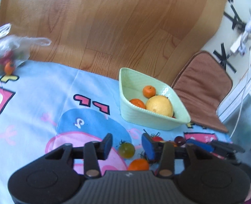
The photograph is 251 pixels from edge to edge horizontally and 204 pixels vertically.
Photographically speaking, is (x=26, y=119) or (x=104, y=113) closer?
(x=26, y=119)

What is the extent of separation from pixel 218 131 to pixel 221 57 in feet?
1.026

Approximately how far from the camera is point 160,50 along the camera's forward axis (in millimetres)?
366

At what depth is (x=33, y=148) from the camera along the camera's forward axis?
0.127 m

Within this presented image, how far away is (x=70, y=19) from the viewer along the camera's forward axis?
26.9cm

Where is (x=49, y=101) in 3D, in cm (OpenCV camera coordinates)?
(-14.3, -0.2, 20.0)

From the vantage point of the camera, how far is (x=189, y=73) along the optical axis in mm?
412

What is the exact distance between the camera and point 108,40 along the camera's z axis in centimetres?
33.1

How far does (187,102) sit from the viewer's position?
17.84 inches

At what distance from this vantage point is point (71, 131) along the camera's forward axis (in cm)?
17.9

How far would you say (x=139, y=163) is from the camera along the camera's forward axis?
15.9 cm

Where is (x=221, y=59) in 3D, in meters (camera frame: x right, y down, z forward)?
(0.406, -0.187, 0.386)

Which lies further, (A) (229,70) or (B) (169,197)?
(A) (229,70)

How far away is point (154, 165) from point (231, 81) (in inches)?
24.12

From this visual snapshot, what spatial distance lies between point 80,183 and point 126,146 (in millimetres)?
133

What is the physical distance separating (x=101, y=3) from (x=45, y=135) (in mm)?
330

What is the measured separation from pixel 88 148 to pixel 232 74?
0.705m

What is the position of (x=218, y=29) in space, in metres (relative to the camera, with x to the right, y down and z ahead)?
(0.342, -0.277, 0.302)

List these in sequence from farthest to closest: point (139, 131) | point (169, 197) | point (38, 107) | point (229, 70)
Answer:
point (229, 70), point (139, 131), point (38, 107), point (169, 197)

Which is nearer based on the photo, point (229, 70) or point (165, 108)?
point (165, 108)

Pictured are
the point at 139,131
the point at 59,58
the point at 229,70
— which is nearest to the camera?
the point at 139,131

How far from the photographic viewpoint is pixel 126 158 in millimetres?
180

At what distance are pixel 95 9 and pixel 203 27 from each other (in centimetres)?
33.0
